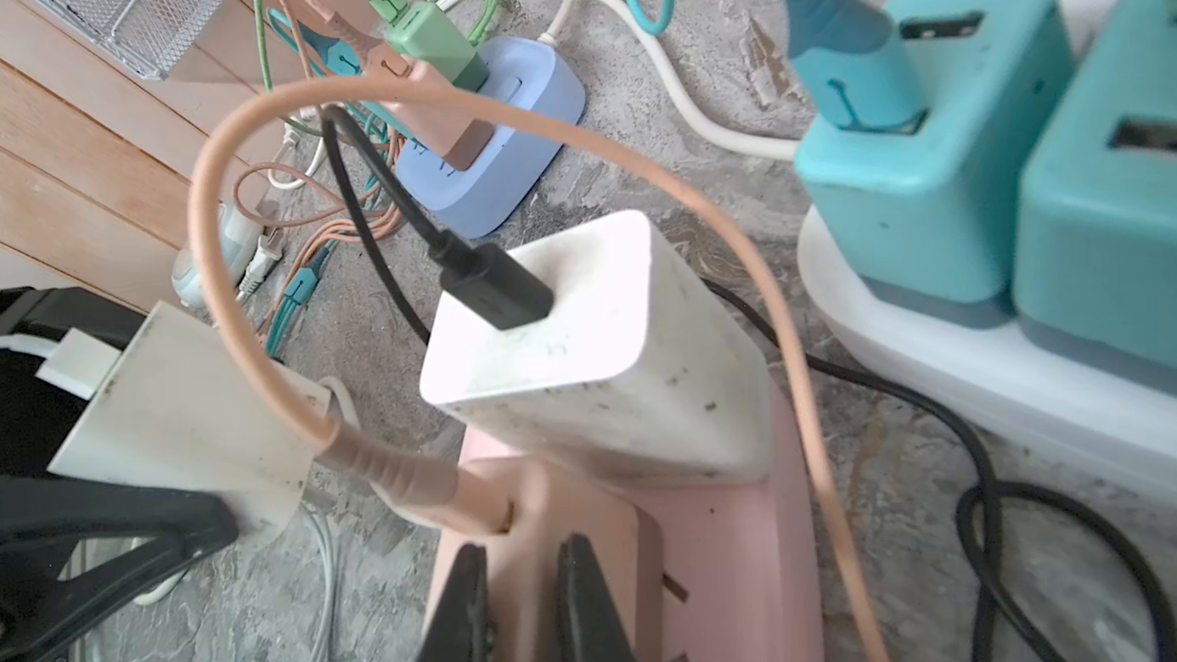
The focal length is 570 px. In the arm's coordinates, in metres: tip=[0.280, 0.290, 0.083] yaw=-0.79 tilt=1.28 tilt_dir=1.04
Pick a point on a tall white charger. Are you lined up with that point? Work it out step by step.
Tall white charger: at (580, 350)
Going straight down, the gripper lands at: (500, 572)
Gap right in the picture ~ 0.023 m
Gap up in the picture ~ 0.028 m
Picture right, in the arm's axes = (cos(yaw), sin(yaw)) = (cos(-0.79), sin(-0.79)) = (0.704, -0.710)
Picture up, in the arm's axes = (-sin(yaw), cos(yaw)) = (0.710, 0.704)
Move = gap right * picture right + gap up * picture up = 0.023 * (0.704, -0.710) + 0.028 * (0.710, 0.704) = (0.036, 0.003) m
Target = tip + move = (0.280, 0.290) + (0.036, 0.003) = (0.316, 0.293) m
Length of the move = sqrt(0.036**2 + 0.003**2) = 0.036 m
Lined up (within 0.02 m)? 0.036 >= 0.02, so no
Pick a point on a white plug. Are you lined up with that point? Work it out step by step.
White plug: at (192, 422)
Going straight down, the gripper lands at: (500, 572)
Gap right in the picture ~ -0.087 m
Gap up in the picture ~ 0.044 m
Picture right, in the arm's axes = (cos(yaw), sin(yaw)) = (cos(-0.79), sin(-0.79)) = (0.704, -0.710)
Picture up, in the arm's axes = (-sin(yaw), cos(yaw)) = (0.710, 0.704)
Move = gap right * picture right + gap up * picture up = -0.087 * (0.704, -0.710) + 0.044 * (0.710, 0.704) = (-0.030, 0.093) m
Target = tip + move = (0.280, 0.290) + (-0.030, 0.093) = (0.250, 0.383) m
Length of the move = sqrt((-0.030)**2 + 0.093**2) = 0.098 m
Lined up (within 0.02 m)? 0.098 >= 0.02, so no
